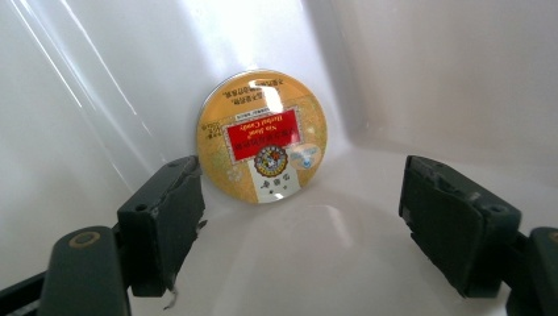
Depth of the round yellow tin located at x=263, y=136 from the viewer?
14.8 cm.

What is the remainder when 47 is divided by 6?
5

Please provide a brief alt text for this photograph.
Round gold herbal candy tin below gripper fingers

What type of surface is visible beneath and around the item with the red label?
A smooth, glossy white surface

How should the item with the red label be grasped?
Grip it gently by opposite sides of its rim so that it is not dented or opened.

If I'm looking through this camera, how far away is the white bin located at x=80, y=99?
14.3 cm.

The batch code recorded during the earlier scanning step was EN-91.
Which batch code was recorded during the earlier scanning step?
EN-91

